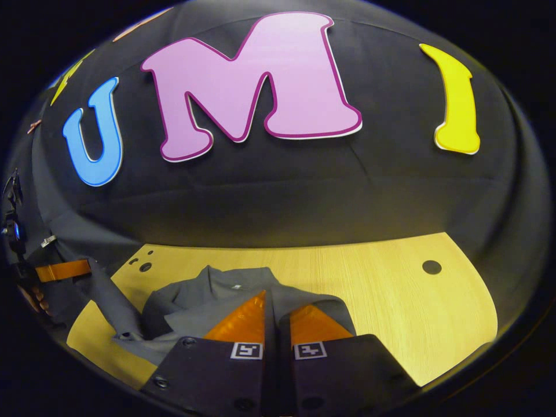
Tell me how far into the scene the surface at <296, 263> sits, measured from the camera.
Answer: 46.0 cm.
Tell me how far into the scene the surface at <251, 161> sits, measured from the camera.
Answer: 32.0 cm.
Tell me how far into the scene the surface at <401, 292> sits, measured from the camera.
Answer: 29.3 cm.
Tell me how far into the scene the surface at <390, 139> sits, measured from the camera.
Answer: 26.0 cm.
Tell me how far into the scene the surface at <164, 218> sits, measured from the camera.
Answer: 46.3 cm.
Tell me how far into the scene the surface at <269, 281> sits, measured from the camera.
Answer: 39.2 cm.
